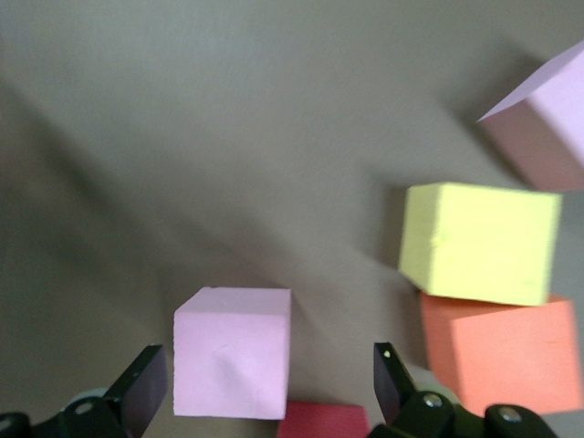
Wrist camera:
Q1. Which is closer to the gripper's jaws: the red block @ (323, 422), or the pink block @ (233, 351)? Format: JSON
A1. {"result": "pink block"}

